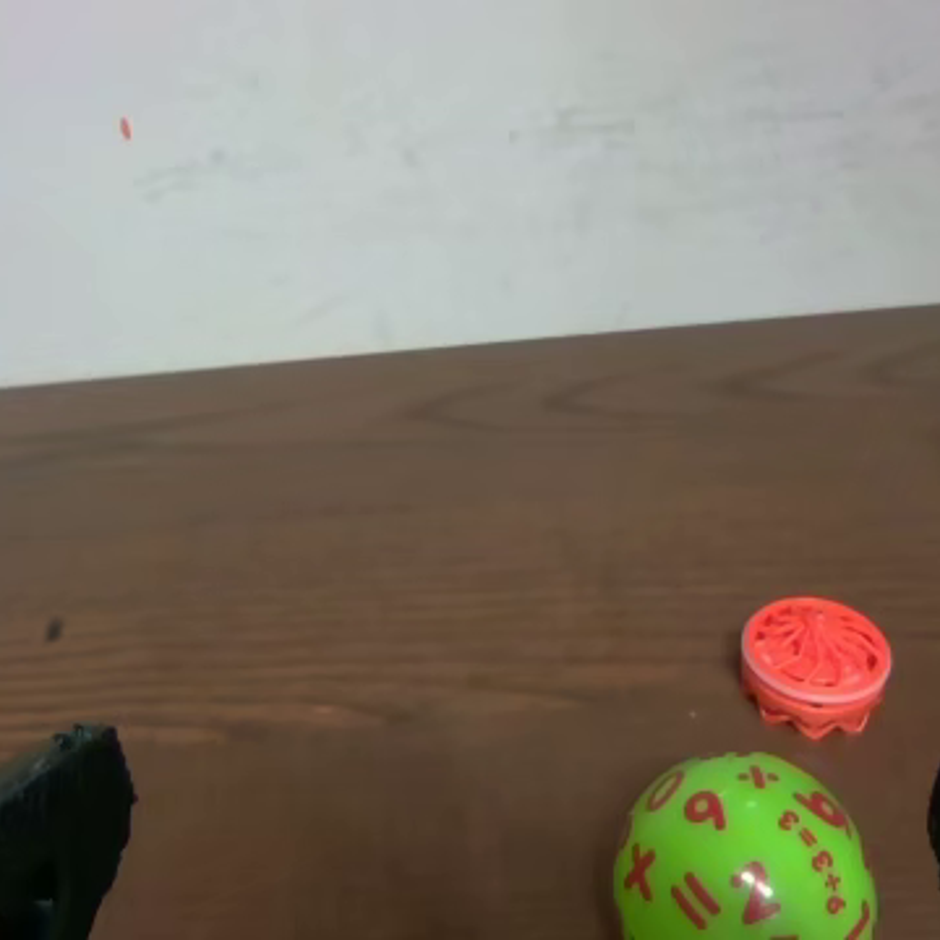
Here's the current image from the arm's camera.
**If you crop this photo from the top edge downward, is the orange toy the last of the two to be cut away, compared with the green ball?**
no

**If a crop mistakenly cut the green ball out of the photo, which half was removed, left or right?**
right

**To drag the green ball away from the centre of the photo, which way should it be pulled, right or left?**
right

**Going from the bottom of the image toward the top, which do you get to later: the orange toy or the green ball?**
the orange toy

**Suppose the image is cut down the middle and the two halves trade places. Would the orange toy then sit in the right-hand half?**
no

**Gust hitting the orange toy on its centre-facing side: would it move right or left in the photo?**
right

